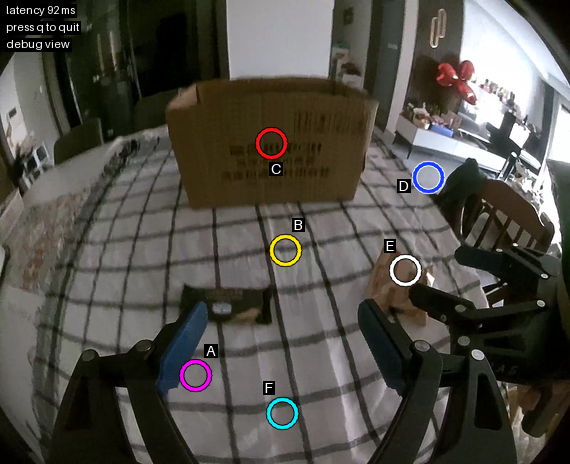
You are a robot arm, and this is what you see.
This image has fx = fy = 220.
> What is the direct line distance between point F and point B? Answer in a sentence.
distance from point F to point B is roughly 0.169 m
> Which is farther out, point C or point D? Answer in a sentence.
Depth comparison of point C and point D: the farther is point D.
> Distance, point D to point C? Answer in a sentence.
The direct distance between point D and point C works out to 2.154 m.
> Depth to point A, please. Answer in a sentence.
Along the camera's viewing axis, point A is 0.157 m out.
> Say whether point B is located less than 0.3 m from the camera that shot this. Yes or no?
Yes
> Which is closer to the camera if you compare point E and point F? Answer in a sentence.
Depth-wise, of point E and point F, the nearer is point F.
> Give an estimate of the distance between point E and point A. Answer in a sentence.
The distance separating point E and point A is roughly 0.220 m.
